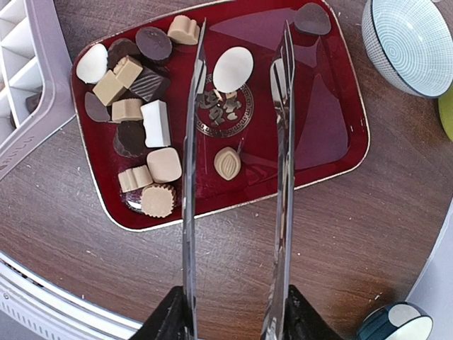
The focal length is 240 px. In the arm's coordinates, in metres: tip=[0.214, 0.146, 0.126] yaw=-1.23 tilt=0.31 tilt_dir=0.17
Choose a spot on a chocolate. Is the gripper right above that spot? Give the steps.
Chocolate: at (154, 45)
Where the gripper would land: (226, 215)
Gap right in the image ~ -0.055 m
Gap up in the image ~ 0.144 m
Image right, in the arm's axes = (cos(yaw), sin(yaw)) = (cos(-1.23), sin(-1.23)) = (0.334, -0.942)
Image up, in the arm's axes = (-sin(yaw), cos(yaw)) = (0.942, 0.334)
Move = gap right * image right + gap up * image up = -0.055 * (0.334, -0.942) + 0.144 * (0.942, 0.334) = (0.117, 0.100) m
New position = tip + move = (0.214, 0.146) + (0.117, 0.100) = (0.331, 0.246) m
Length of the move = sqrt(0.117**2 + 0.100**2) = 0.154 m
Lined up (within 0.02 m)? 0.154 >= 0.02, so no
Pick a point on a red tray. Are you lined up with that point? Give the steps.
Red tray: at (333, 132)
Where the gripper would land: (226, 215)
Gap right in the image ~ 0.099 m
Gap up in the image ~ 0.072 m
Image right, in the arm's axes = (cos(yaw), sin(yaw)) = (cos(-1.23), sin(-1.23)) = (0.334, -0.942)
Image up, in the arm's axes = (-sin(yaw), cos(yaw)) = (0.942, 0.334)
Move = gap right * image right + gap up * image up = 0.099 * (0.334, -0.942) + 0.072 * (0.942, 0.334) = (0.101, -0.069) m
New position = tip + move = (0.214, 0.146) + (0.101, -0.069) = (0.315, 0.077) m
Length of the move = sqrt(0.101**2 + (-0.069)**2) = 0.122 m
Lined up (within 0.02 m)? 0.122 >= 0.02, so no
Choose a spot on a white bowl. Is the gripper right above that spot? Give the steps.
White bowl: at (408, 40)
Where the gripper would land: (226, 215)
Gap right in the image ~ 0.192 m
Gap up in the image ~ 0.174 m
Image right, in the arm's axes = (cos(yaw), sin(yaw)) = (cos(-1.23), sin(-1.23)) = (0.334, -0.942)
Image up, in the arm's axes = (-sin(yaw), cos(yaw)) = (0.942, 0.334)
Move = gap right * image right + gap up * image up = 0.192 * (0.334, -0.942) + 0.174 * (0.942, 0.334) = (0.228, -0.123) m
New position = tip + move = (0.214, 0.146) + (0.228, -0.123) = (0.442, 0.023) m
Length of the move = sqrt(0.228**2 + (-0.123)**2) = 0.259 m
Lined up (within 0.02 m)? 0.259 >= 0.02, so no
